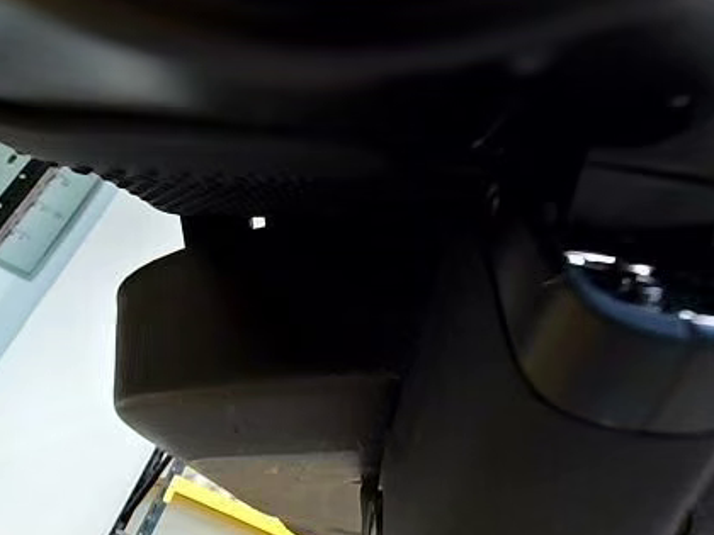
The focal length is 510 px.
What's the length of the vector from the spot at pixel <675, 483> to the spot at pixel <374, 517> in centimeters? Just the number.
4.8
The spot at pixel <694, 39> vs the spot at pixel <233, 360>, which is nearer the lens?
spot at pixel <694, 39>
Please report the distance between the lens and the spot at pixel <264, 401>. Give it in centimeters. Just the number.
8.4
